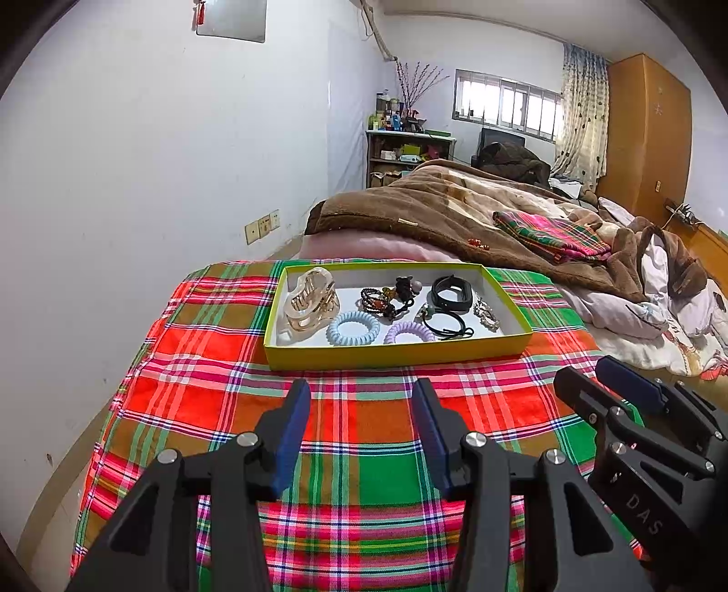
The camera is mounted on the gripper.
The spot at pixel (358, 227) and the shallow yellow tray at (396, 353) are 14.4 inches apart.
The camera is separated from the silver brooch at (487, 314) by 12.9 inches.
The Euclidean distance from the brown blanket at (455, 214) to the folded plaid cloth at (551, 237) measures 10.8 inches.
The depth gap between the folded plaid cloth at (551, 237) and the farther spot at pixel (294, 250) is 36.3 inches.
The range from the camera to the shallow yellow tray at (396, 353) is 10.0 inches.
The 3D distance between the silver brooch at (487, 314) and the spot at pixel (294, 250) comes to 53.4 inches.
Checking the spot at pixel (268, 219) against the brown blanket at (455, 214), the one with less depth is the brown blanket at (455, 214).
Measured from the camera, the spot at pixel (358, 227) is 21.6 inches away.
